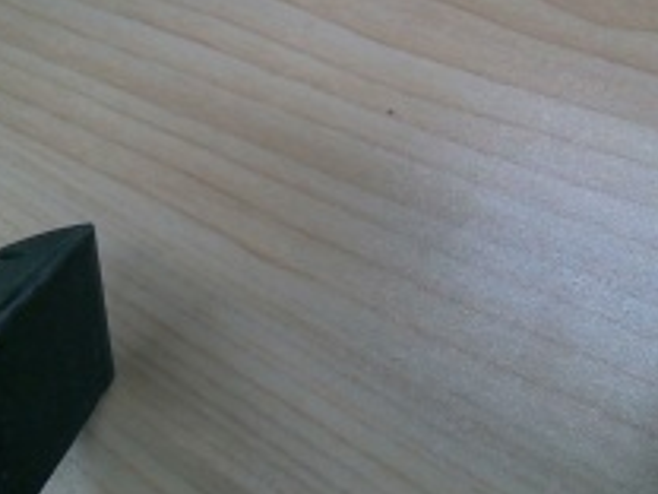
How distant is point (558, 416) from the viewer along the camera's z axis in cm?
11.5

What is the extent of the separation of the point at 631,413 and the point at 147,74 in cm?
11.6

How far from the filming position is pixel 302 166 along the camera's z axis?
5.36 inches

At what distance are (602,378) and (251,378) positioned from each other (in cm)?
6.1

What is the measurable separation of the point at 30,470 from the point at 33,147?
0.09 metres

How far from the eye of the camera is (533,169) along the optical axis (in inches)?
5.23

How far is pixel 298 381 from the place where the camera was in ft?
0.40

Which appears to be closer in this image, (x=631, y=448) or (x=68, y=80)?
(x=631, y=448)

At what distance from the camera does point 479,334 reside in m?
0.12

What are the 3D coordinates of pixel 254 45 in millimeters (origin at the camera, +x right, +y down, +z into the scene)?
(-16, -44, 150)

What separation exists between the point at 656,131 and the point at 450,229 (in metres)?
0.05

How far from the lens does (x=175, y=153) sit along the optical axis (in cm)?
14.1

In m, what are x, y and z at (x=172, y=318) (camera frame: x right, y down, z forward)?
(-0.028, 0.013, 0.128)

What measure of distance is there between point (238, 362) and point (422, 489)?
38 mm

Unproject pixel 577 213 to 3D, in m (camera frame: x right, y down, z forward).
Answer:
(0.048, -0.006, 0.129)

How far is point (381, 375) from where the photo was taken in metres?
0.12

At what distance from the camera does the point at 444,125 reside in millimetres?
138

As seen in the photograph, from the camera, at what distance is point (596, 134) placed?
135mm

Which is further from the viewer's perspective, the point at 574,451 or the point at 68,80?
the point at 68,80

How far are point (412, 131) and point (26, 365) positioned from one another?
87mm
